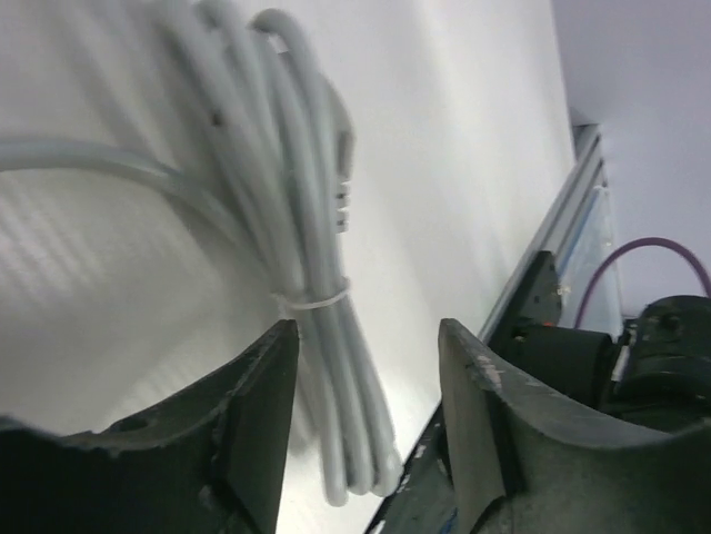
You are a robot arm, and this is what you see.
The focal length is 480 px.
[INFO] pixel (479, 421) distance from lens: 8.9 centimeters
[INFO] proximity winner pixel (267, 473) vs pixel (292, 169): Pixel (267, 473)
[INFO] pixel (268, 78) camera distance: 13.1 centimeters
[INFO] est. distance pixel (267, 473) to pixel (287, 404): 2.5 centimeters
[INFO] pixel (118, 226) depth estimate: 13.6 centimeters
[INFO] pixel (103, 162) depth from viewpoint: 13.1 centimeters
